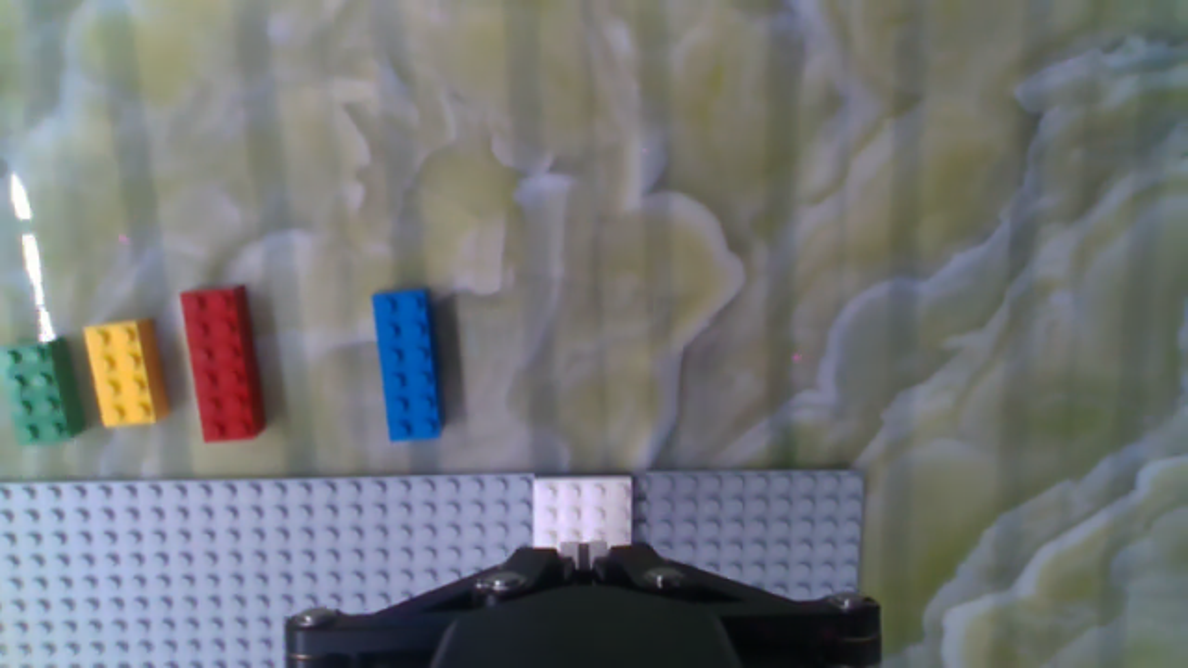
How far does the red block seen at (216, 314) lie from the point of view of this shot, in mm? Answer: Somewhere near 258 mm.
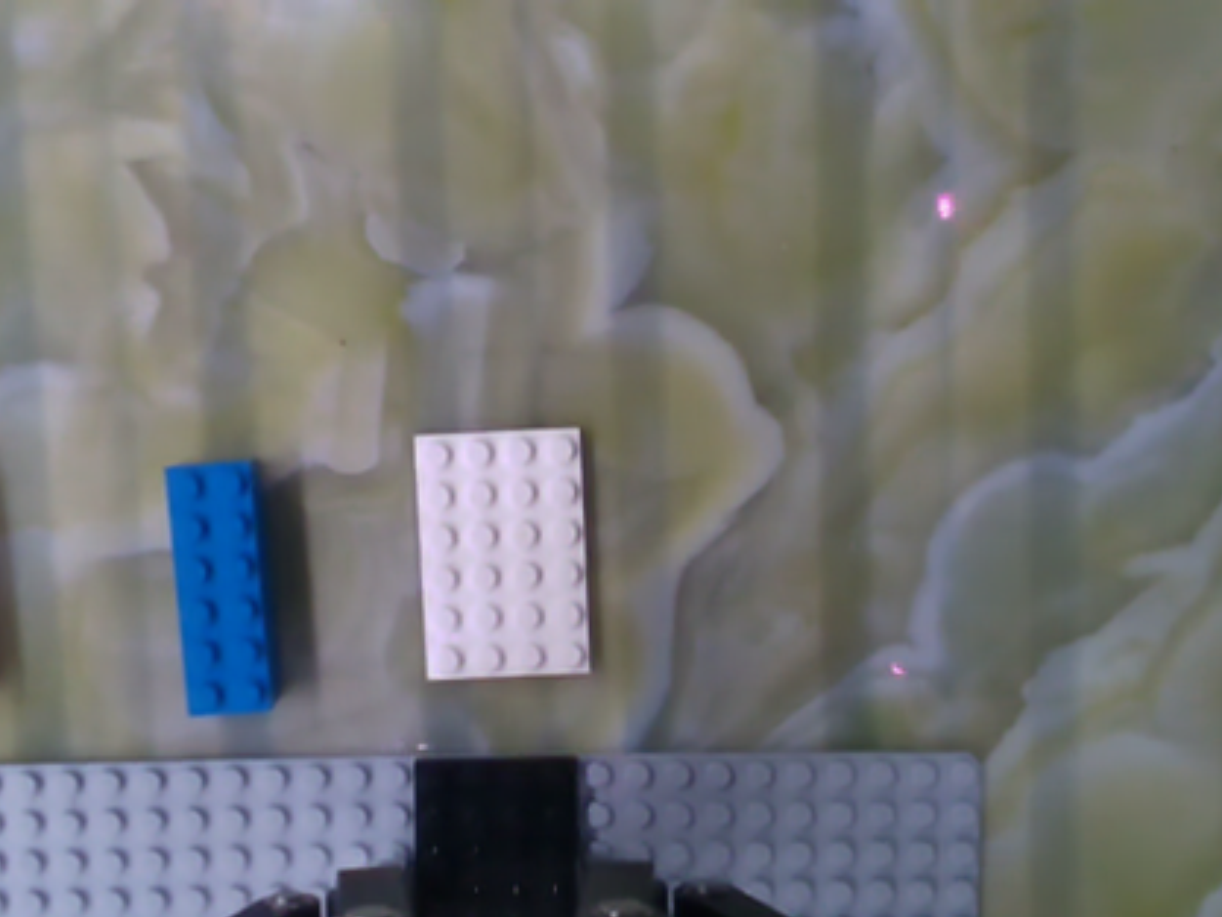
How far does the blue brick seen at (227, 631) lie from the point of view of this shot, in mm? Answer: Somewhere near 251 mm.
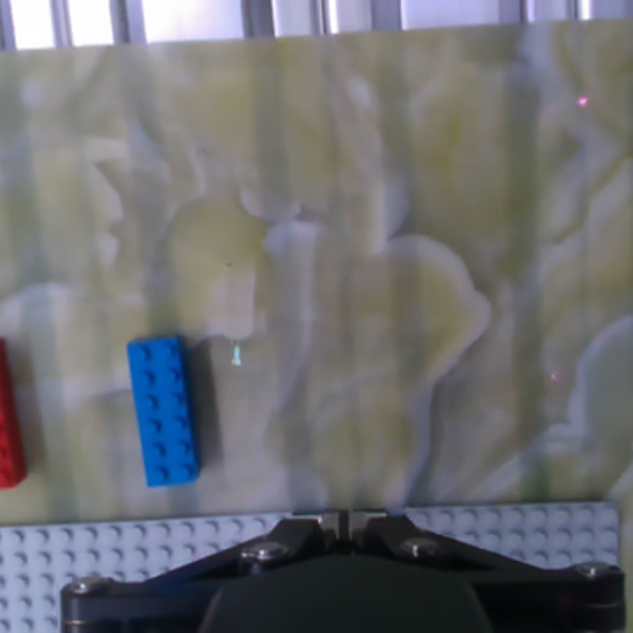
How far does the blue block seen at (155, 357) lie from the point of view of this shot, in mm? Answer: Somewhere near 253 mm.
